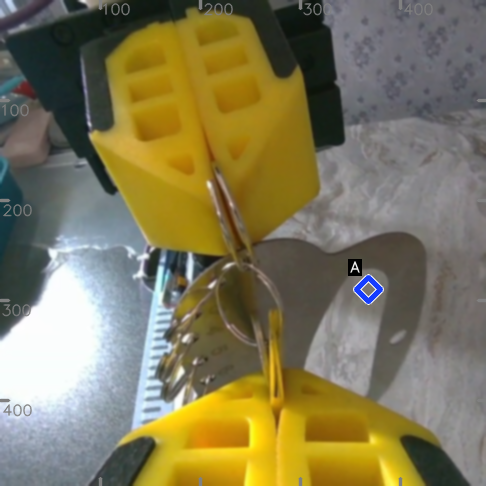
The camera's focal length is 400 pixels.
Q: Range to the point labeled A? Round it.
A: It's about 45cm away.
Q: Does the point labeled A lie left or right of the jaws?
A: I'm going with right.
